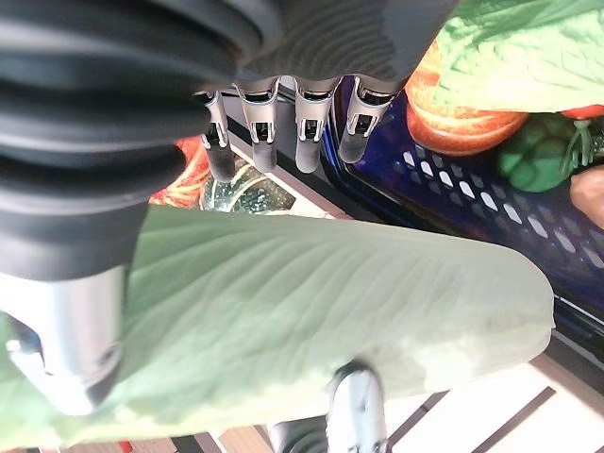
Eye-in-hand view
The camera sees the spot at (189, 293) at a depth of 9 centimetres.
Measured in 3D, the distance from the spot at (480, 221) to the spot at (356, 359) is 37 centimetres.
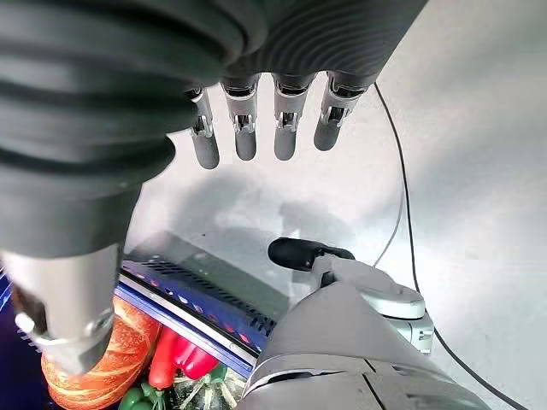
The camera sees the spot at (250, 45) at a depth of 7 centimetres.
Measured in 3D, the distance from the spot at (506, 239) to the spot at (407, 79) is 40 centimetres.
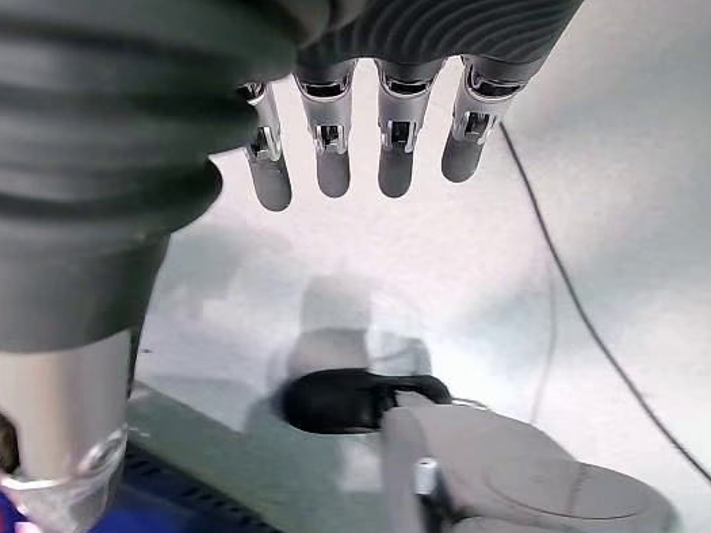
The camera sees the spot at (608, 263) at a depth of 51 centimetres.
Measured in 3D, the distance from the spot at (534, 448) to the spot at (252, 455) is 37 centimetres.
